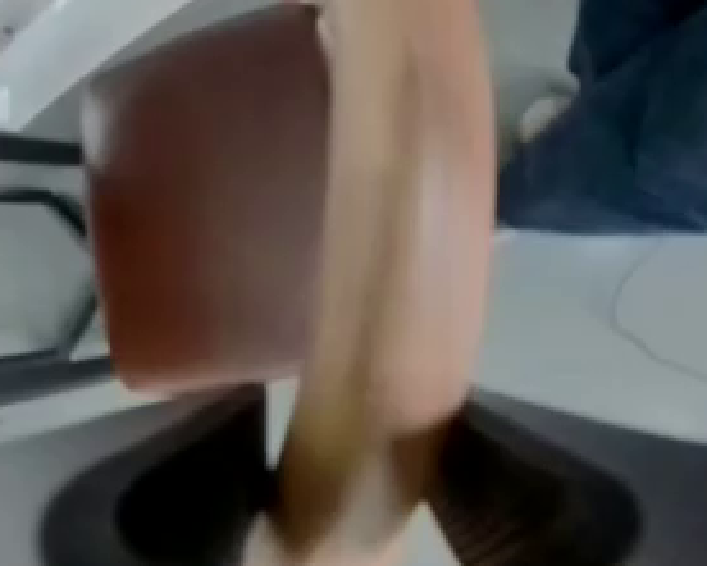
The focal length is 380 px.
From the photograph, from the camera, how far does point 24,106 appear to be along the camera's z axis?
40.21 inches

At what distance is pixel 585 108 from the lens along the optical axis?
29.2 cm

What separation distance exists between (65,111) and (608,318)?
1500mm

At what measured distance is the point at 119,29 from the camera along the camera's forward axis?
35.03 inches

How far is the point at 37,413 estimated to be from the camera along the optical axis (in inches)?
41.77

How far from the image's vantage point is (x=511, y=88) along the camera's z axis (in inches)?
27.11

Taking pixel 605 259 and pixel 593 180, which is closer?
pixel 593 180

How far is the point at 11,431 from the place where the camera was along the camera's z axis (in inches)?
44.20

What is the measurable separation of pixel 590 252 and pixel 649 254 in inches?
4.73

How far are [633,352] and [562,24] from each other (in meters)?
0.694

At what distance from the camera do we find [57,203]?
857mm

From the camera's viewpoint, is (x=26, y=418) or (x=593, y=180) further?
(x=26, y=418)

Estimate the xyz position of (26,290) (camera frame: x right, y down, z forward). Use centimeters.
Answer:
(-100.3, 7.1, 98.8)

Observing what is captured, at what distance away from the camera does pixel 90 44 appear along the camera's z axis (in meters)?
0.922

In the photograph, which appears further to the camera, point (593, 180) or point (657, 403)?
point (657, 403)

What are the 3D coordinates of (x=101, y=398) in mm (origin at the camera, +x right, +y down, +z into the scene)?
(-687, 347, 966)

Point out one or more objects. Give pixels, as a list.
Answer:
- backrest [382, 154]
- seat [190, 208]

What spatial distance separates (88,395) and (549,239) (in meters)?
1.230
